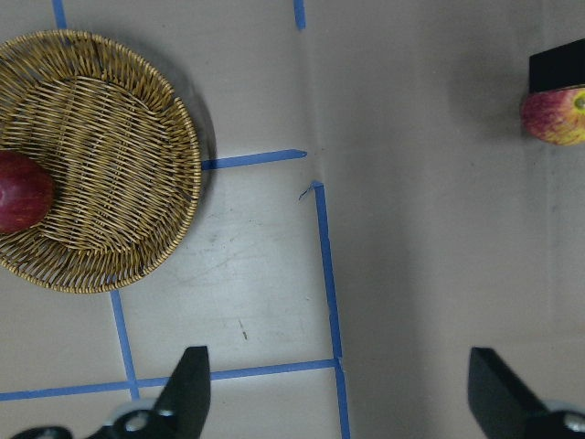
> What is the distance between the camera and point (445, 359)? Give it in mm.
472 mm.
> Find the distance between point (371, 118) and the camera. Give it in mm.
431 mm.
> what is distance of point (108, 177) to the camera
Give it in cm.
43.7 cm.
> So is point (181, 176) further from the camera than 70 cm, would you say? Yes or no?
No.
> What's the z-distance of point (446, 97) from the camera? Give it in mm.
427 mm.
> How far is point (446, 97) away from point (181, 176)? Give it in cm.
27.9 cm.
